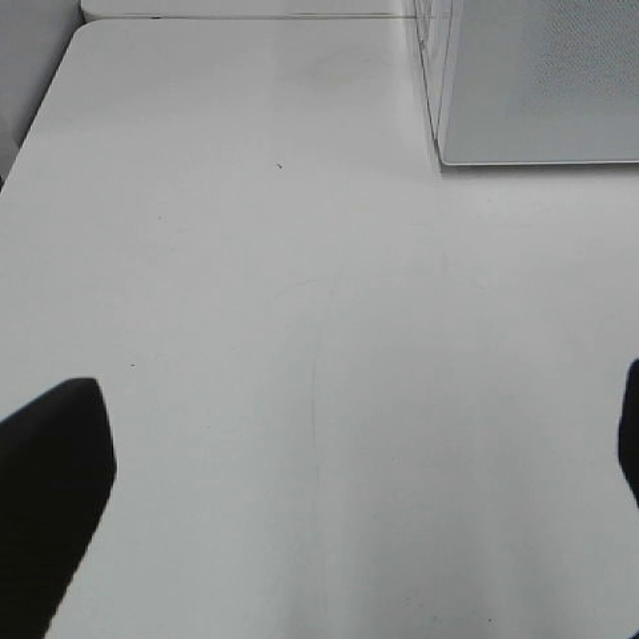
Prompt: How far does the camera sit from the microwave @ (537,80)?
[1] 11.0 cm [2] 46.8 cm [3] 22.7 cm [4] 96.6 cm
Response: [2] 46.8 cm

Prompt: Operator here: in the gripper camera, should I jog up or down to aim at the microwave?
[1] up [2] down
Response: [1] up

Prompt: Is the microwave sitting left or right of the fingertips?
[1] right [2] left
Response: [1] right

